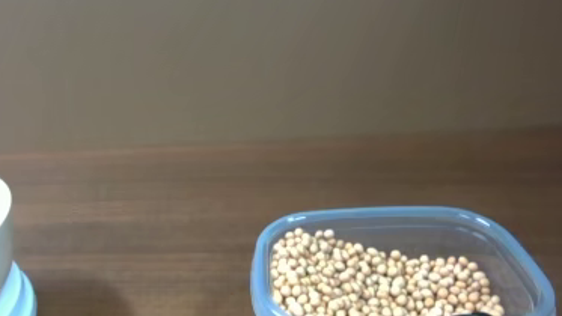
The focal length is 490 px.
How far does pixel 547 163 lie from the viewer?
56.2 centimetres

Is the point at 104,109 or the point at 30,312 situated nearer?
the point at 30,312

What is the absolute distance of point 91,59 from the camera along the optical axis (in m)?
0.574

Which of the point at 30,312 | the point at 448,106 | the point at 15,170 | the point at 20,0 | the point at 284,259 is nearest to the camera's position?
the point at 284,259

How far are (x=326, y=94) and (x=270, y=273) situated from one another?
358 mm

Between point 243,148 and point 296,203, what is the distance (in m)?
0.149

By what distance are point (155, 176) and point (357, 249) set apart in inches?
11.42

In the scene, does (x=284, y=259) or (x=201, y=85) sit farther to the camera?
(x=201, y=85)

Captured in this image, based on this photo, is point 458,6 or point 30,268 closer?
point 30,268

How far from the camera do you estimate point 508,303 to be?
300 mm

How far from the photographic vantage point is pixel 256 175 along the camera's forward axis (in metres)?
0.549

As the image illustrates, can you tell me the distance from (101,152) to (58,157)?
0.058 meters

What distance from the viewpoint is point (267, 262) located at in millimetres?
302

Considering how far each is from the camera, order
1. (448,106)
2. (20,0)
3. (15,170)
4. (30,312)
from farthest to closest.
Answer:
1. (448,106)
2. (15,170)
3. (20,0)
4. (30,312)

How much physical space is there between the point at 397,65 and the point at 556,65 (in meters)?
0.189

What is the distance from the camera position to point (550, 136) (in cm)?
62.7

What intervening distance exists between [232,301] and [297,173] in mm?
211

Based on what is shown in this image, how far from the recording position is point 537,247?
1.395 feet

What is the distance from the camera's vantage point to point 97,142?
2.048ft

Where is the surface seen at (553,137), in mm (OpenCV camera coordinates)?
(323, -24, 622)

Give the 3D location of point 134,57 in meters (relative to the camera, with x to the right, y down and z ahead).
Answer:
(-0.178, -0.122, 0.578)

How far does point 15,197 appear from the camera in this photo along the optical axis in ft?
1.678

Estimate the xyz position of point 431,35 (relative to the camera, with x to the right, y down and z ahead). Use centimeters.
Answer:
(17.3, -14.3, 59.0)
